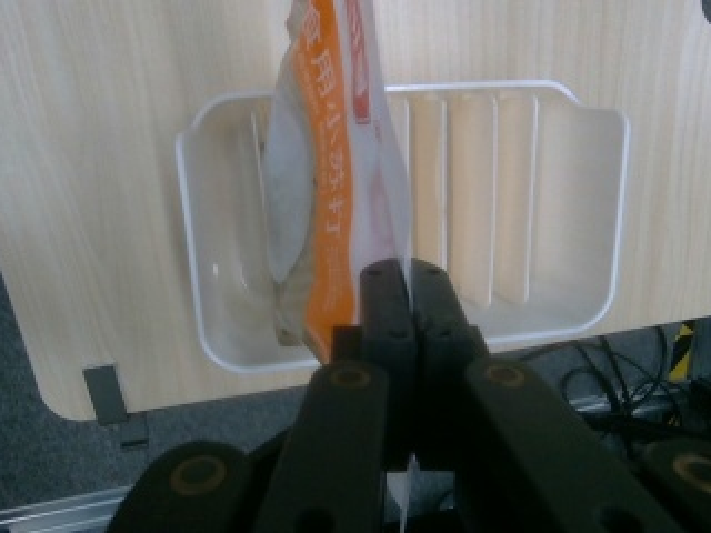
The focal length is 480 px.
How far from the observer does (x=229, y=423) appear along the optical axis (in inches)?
41.26

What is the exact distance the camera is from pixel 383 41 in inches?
12.28

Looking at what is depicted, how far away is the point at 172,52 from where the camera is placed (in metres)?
0.292

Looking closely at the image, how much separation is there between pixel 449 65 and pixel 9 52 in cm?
26.8

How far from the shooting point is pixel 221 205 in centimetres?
31.7

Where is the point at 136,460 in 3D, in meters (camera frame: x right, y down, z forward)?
(-0.469, 0.417, 1.030)

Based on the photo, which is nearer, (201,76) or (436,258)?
(201,76)

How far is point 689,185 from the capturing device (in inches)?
14.95

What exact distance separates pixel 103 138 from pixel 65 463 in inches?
38.11

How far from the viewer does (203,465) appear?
5.7 centimetres

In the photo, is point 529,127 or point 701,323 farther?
point 701,323

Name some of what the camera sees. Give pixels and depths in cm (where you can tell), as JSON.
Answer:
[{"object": "pouch", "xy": [329, 189]}, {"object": "tray", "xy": [563, 200], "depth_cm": 30.8}]

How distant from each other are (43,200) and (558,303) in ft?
1.103

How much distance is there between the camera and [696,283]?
40.8 cm

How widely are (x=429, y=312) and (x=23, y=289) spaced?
1.065 ft

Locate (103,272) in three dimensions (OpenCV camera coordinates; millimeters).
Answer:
(-168, 4, 321)

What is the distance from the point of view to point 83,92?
0.290 m

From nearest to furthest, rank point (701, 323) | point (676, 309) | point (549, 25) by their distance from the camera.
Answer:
1. point (549, 25)
2. point (676, 309)
3. point (701, 323)
